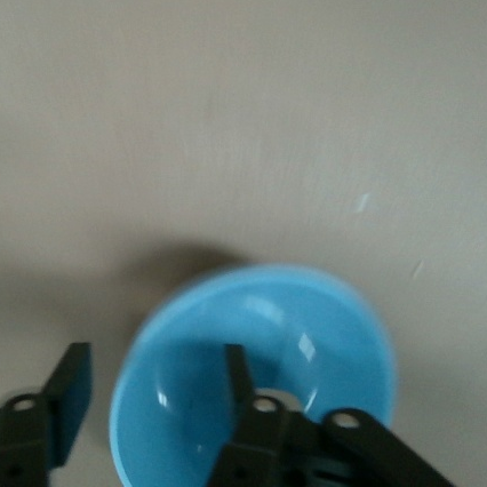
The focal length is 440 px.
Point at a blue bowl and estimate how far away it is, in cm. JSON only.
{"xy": [314, 341], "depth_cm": 20.0}
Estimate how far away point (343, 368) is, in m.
0.195
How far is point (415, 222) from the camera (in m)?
0.248
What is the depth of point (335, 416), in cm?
10.9
